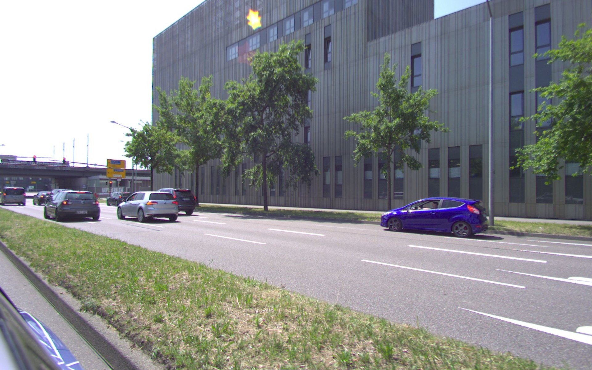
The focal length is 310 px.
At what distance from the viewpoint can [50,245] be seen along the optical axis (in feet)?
22.2

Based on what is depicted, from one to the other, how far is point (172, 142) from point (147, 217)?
18.7 metres

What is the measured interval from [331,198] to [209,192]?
19311 mm

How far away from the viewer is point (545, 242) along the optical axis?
996 cm

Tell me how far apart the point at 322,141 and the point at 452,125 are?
11102 millimetres

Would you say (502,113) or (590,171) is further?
(502,113)

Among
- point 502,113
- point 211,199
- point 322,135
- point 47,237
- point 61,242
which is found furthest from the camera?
point 211,199

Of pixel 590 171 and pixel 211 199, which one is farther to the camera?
pixel 211 199

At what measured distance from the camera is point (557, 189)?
17540mm

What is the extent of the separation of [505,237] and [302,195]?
1996cm

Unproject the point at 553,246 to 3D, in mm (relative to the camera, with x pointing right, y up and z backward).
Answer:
(7686, -1795, -9018)

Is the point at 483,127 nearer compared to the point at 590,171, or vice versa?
the point at 590,171

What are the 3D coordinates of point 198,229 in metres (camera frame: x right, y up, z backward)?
(-3.65, -1.75, -12.06)

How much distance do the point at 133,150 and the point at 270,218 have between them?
20.4m

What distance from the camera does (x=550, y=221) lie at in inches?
636

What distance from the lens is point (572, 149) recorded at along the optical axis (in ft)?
36.7

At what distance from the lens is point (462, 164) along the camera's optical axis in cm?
2075

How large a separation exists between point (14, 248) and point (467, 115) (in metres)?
23.4

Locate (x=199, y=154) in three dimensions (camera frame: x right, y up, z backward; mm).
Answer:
(-8304, 2629, -27731)

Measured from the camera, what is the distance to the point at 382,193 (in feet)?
80.6

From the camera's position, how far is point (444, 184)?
70.5ft

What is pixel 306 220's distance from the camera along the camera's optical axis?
18877 mm

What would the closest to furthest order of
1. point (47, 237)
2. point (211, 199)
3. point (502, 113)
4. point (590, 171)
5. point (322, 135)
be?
1. point (47, 237)
2. point (590, 171)
3. point (502, 113)
4. point (322, 135)
5. point (211, 199)
